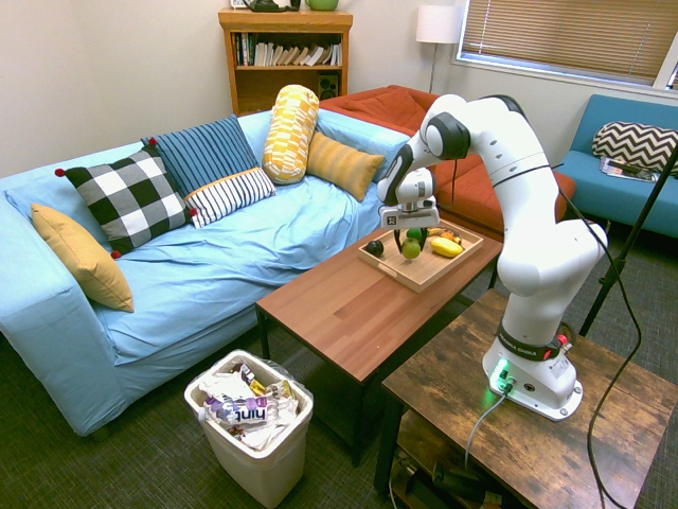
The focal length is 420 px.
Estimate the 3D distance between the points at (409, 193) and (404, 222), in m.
0.19
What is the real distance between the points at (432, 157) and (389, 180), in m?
0.18
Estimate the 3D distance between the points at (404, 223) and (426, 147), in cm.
39.8
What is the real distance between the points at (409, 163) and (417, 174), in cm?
15.6
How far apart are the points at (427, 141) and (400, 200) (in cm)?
23.8
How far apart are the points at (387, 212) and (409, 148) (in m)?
0.34
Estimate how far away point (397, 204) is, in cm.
128.3
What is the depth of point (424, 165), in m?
1.13
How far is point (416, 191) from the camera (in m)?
1.27
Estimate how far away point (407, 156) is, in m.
1.13
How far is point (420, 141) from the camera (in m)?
1.10
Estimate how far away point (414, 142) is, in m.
1.12
